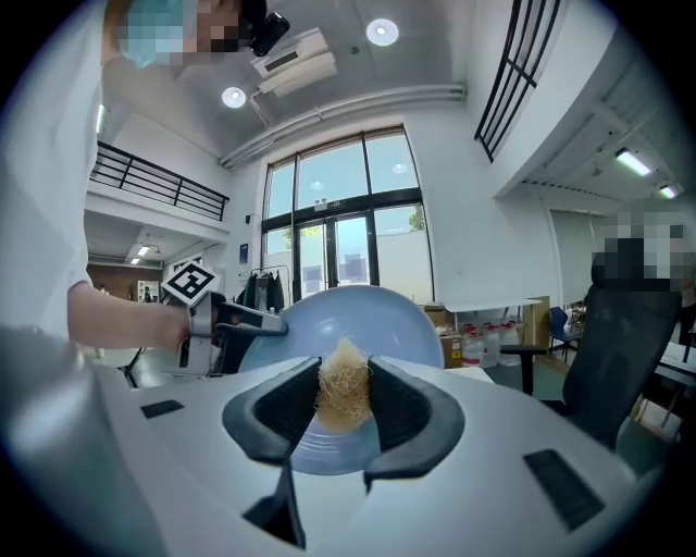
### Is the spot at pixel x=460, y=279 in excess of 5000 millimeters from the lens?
No

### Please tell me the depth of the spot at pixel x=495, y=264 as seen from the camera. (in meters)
Close to 1.912 meters.

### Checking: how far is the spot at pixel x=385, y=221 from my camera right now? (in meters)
2.800 meters.

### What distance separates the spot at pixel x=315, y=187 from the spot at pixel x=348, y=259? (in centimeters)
About 176.8 centimeters apart.

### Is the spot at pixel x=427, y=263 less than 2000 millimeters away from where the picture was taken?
No

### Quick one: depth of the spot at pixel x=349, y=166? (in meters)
3.041 meters, roughly.

